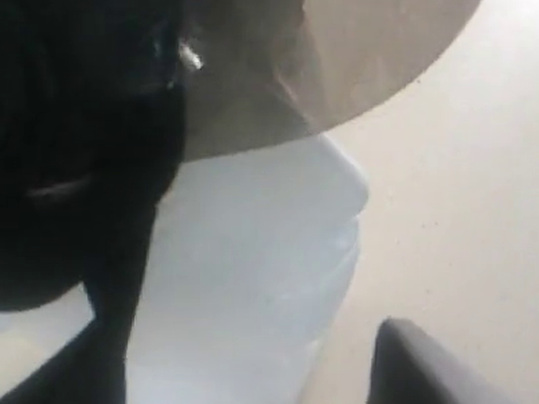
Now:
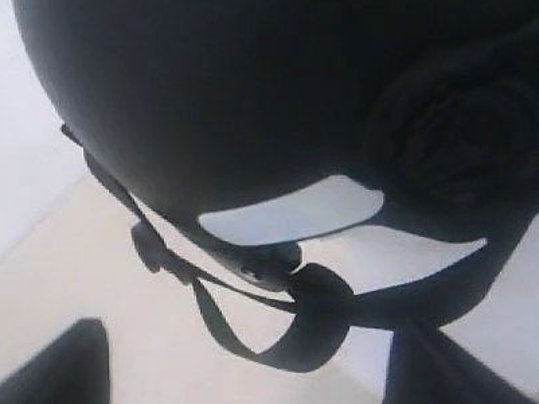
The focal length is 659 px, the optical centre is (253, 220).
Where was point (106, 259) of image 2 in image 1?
out of view
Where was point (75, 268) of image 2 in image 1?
out of view
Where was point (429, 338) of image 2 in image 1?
on the gripper
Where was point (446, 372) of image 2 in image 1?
on the gripper
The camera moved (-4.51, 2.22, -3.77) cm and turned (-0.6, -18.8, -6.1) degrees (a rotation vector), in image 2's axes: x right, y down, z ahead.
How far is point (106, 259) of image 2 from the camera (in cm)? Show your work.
In image 1: out of view, so can't triangulate
Estimated depth ≈ 62.2 cm
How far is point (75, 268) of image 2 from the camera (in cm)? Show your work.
In image 1: out of view, so can't triangulate
Estimated depth ≈ 63.2 cm
